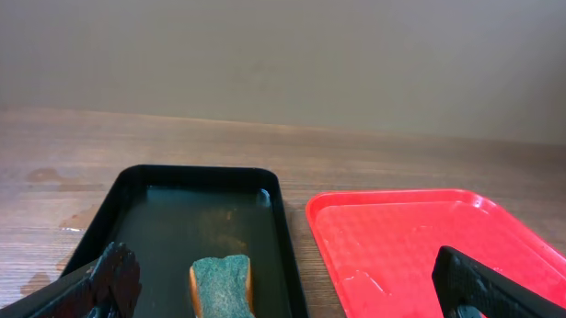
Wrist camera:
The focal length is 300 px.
- When you look at this photo, can you tell me which of the two, point (x=243, y=190) or point (x=94, y=233), is positioned farther away from the camera that took it? Format: JSON
- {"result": "point (x=243, y=190)"}
- Depth reading at point (x=160, y=188)? Answer in mm. Format: JSON
- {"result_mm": 376}
- Give the 3D distance separating point (x=497, y=207) and point (x=458, y=75). Answer in mm. Format: JSON
- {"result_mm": 319}
- So how far away from us is point (x=458, y=75) in this picture? Answer in mm. Format: JSON
- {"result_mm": 625}
